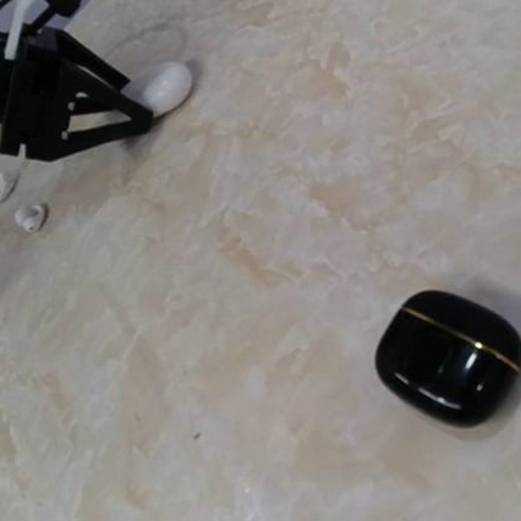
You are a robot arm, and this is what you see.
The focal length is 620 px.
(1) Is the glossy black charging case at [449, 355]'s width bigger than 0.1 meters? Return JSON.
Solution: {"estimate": false}
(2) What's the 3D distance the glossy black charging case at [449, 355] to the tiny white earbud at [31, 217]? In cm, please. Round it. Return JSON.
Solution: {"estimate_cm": 37}
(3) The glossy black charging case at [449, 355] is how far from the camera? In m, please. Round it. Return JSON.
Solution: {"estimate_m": 0.22}
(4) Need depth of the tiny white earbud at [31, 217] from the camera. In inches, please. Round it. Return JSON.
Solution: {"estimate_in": 18}
